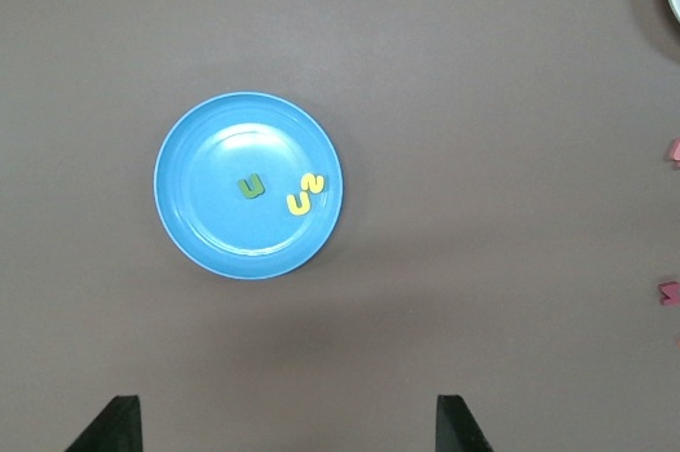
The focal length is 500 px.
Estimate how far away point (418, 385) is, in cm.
58.4
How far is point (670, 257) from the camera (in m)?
0.564
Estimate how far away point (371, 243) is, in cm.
55.9
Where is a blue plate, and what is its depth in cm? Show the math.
Location: (195, 193)
Edges: (154, 185), (343, 185)
Apparent size = 343 - 154 = 189 px
True size ≈ 19.9 cm
Distance from the camera = focal length * true size / apparent size = 500 * 19.9 / 189 = 52.6 cm
